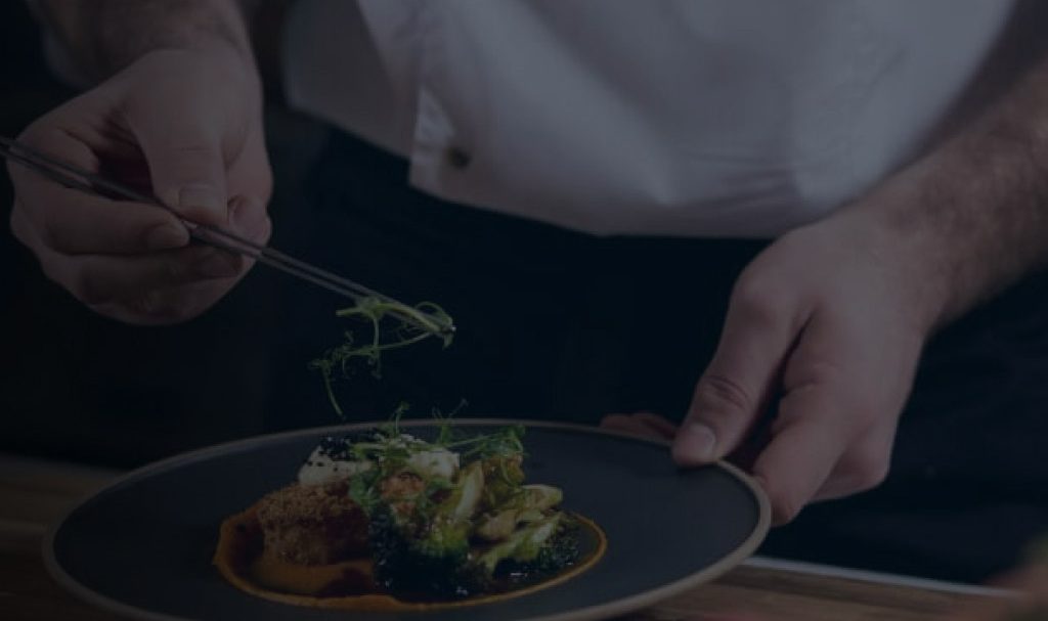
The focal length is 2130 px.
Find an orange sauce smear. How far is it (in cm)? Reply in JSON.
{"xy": [345, 576], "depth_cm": 79.4}
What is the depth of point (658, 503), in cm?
82.4
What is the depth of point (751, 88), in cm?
104.0
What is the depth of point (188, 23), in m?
1.086
